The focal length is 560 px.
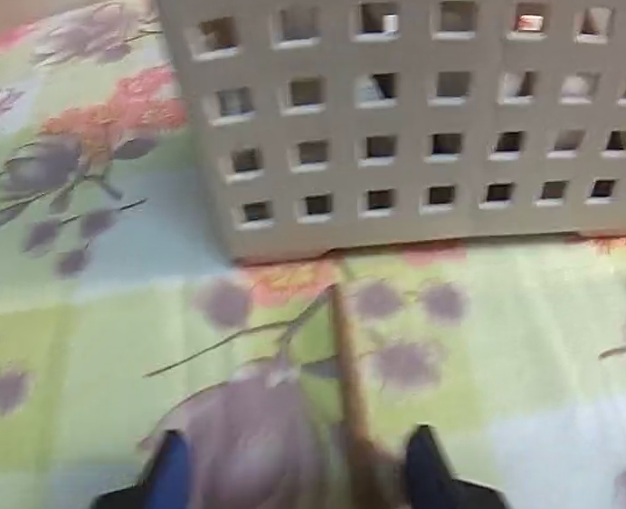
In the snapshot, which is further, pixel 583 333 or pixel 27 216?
pixel 27 216

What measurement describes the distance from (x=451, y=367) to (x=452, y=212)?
0.044 m

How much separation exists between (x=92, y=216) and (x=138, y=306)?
2.01 inches

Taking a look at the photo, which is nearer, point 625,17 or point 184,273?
point 625,17

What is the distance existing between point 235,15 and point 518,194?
0.299 ft

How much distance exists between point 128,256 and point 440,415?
0.367 feet

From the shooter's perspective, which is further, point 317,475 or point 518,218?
point 518,218

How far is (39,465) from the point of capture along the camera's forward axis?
132 millimetres

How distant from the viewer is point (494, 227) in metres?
0.162

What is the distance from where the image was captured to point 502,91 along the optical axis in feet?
0.410

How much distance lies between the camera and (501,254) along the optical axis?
0.550 feet

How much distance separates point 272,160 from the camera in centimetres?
14.0

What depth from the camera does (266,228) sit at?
158 millimetres

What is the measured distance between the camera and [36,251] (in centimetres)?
18.8

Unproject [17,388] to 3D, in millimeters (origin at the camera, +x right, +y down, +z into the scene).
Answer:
(-90, 39, 149)

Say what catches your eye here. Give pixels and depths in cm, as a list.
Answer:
- light wooden chopstick [352,382]: 14.3 cm

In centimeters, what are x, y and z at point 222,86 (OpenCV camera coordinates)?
(-2.0, -3.8, 12.2)

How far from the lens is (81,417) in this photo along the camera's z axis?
0.464 feet
